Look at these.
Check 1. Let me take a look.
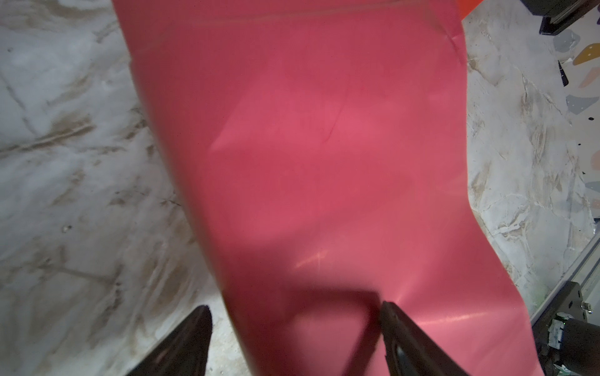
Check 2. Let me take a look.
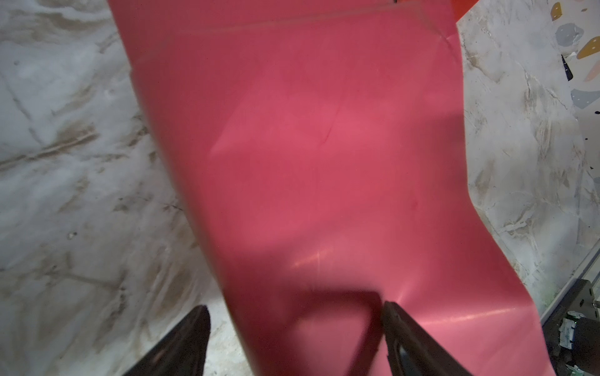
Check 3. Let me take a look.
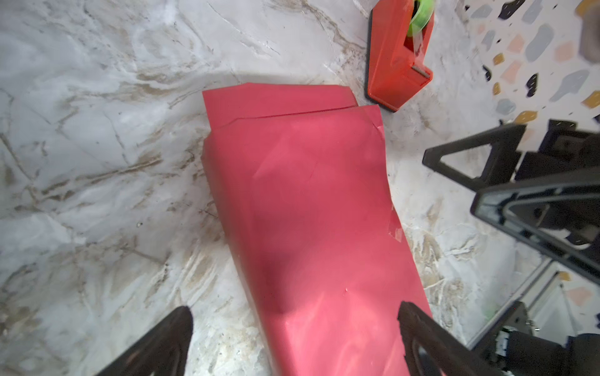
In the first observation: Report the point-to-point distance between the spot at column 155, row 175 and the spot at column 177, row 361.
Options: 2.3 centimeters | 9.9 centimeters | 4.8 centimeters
9.9 centimeters
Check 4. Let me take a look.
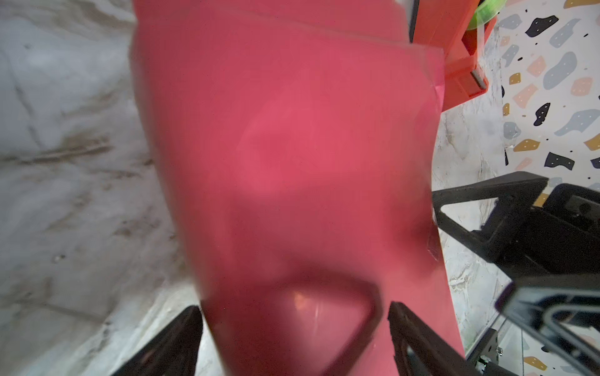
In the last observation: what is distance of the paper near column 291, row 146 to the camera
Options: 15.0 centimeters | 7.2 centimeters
7.2 centimeters
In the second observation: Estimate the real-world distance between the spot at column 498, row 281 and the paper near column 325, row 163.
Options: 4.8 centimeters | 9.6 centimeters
9.6 centimeters
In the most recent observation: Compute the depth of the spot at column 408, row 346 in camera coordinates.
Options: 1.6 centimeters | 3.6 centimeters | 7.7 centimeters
7.7 centimeters
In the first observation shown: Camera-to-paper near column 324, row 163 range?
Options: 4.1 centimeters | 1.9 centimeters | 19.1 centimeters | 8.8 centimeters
8.8 centimeters
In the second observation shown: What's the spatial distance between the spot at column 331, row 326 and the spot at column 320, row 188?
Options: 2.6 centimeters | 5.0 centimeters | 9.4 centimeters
5.0 centimeters
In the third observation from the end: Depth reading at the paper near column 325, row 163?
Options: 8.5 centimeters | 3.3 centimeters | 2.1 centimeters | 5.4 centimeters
8.5 centimeters
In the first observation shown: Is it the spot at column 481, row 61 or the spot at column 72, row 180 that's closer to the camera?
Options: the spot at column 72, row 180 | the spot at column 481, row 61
the spot at column 72, row 180
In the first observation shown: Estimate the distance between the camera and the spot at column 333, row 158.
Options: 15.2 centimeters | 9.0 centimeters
9.0 centimeters
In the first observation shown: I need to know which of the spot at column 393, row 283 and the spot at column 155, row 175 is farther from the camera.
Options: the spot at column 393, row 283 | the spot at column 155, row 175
the spot at column 155, row 175
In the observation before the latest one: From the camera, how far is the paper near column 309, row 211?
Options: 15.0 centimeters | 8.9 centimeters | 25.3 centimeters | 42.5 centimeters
15.0 centimeters
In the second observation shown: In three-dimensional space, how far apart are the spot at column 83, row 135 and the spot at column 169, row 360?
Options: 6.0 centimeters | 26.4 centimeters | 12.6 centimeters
12.6 centimeters
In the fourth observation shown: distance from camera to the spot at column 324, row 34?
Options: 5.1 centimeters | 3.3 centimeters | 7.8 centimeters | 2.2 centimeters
7.8 centimeters
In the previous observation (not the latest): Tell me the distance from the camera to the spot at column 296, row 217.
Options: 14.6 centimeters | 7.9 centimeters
14.6 centimeters
